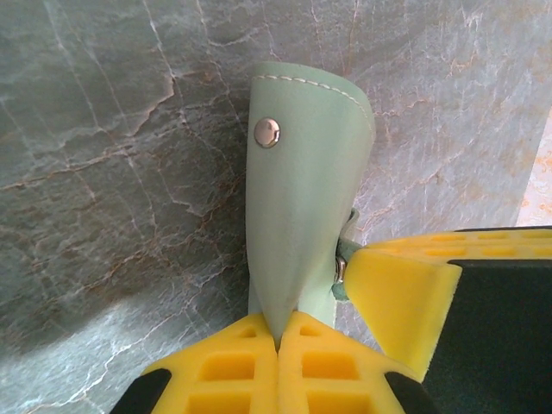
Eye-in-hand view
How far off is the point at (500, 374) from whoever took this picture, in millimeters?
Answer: Roughly 74 millimeters.
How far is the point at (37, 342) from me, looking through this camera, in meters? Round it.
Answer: Roughly 0.08 meters.
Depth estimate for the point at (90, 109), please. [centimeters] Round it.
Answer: Roughly 8 centimeters.
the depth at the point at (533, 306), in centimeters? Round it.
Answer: Roughly 7 centimeters.
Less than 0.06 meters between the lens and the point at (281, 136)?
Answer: No.
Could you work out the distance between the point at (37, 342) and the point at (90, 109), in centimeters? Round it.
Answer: Roughly 6 centimeters.
